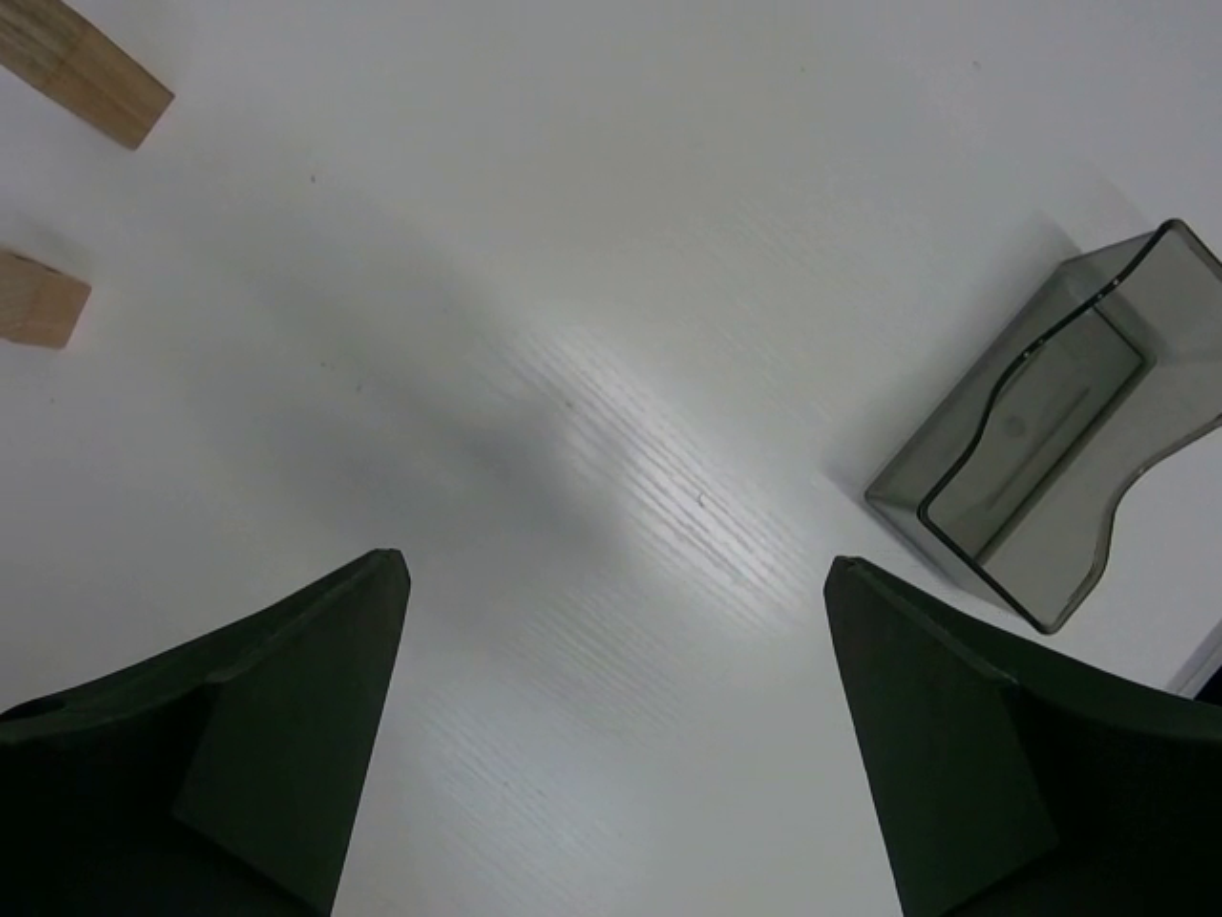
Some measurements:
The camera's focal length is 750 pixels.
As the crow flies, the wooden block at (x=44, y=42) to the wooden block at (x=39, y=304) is 0.094 metres.
